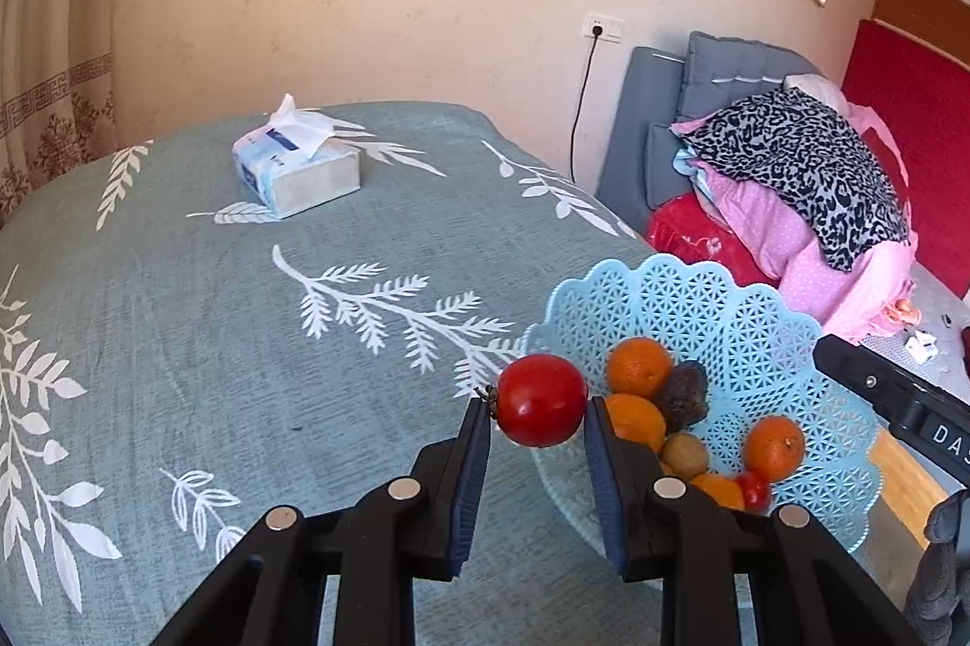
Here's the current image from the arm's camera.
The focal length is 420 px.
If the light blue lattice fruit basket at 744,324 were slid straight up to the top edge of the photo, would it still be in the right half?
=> yes
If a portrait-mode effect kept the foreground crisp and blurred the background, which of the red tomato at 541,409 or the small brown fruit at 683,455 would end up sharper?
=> the red tomato
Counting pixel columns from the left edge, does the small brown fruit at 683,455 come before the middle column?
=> no
